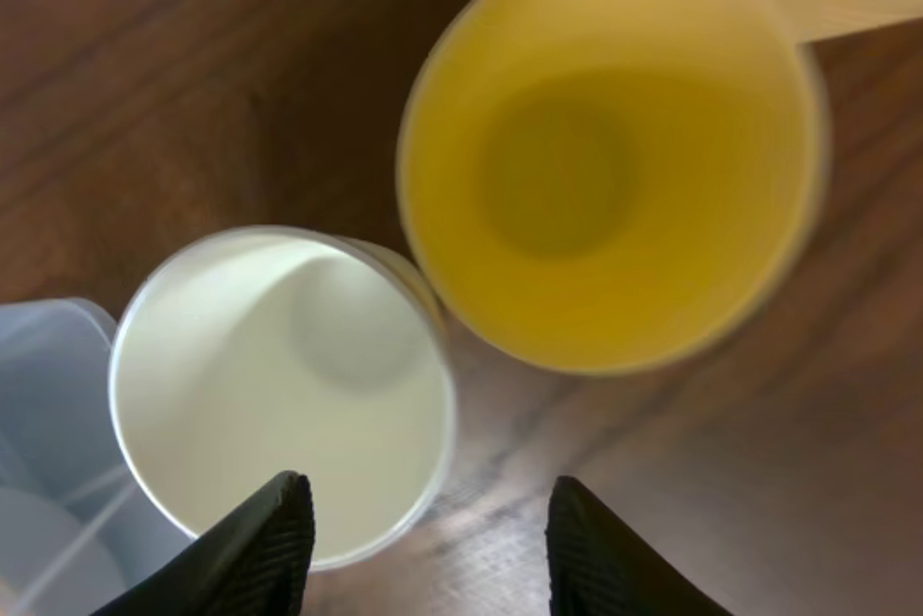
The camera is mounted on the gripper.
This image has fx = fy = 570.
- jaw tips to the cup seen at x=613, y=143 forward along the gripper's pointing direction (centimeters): 11.3
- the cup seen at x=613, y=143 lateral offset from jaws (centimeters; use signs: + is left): -5.9
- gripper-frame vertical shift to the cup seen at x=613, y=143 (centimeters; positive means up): 4.6
